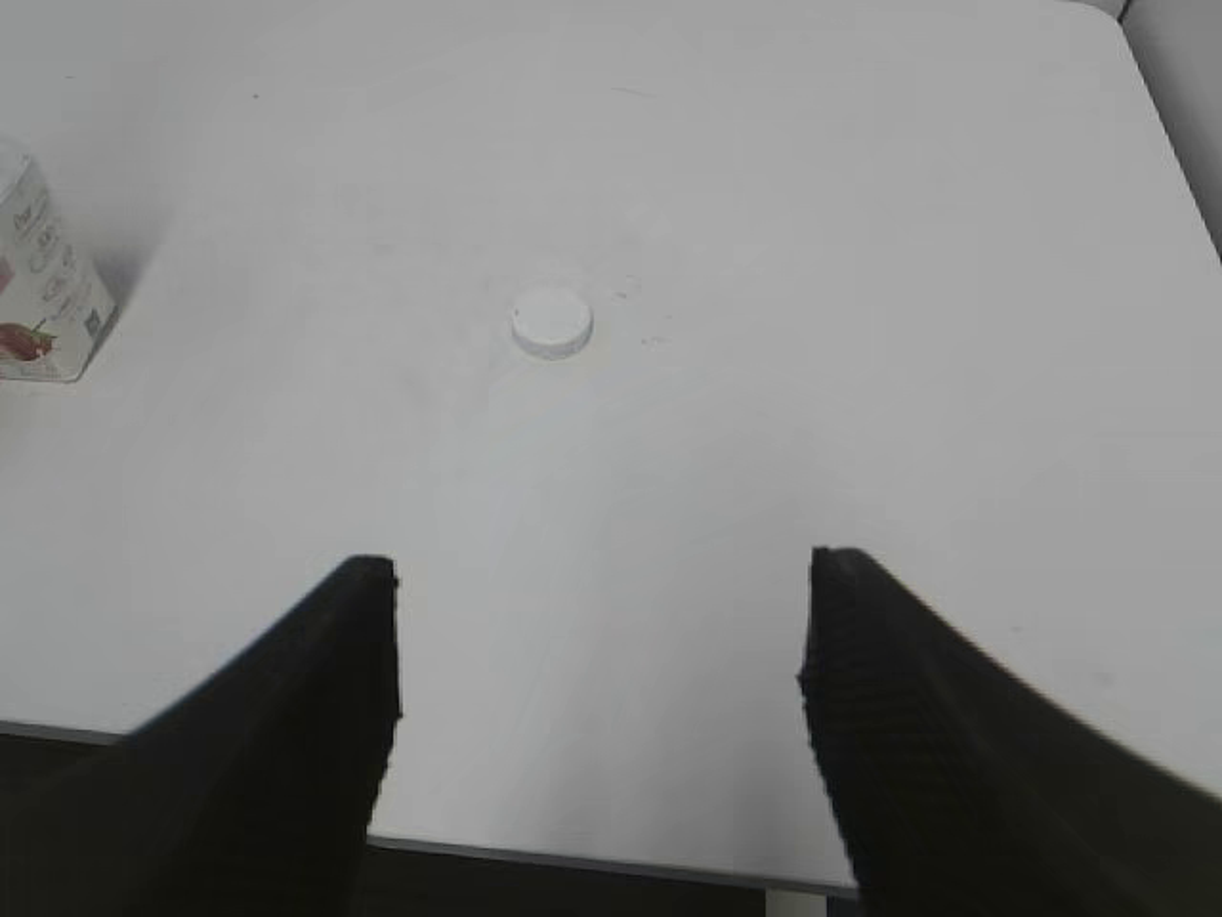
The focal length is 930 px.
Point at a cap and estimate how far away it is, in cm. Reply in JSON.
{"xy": [550, 321], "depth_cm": 46.2}
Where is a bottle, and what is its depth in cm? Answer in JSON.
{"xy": [42, 274], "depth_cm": 39.4}
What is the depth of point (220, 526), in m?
0.394
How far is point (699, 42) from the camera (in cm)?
62.2
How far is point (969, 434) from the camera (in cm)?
43.7
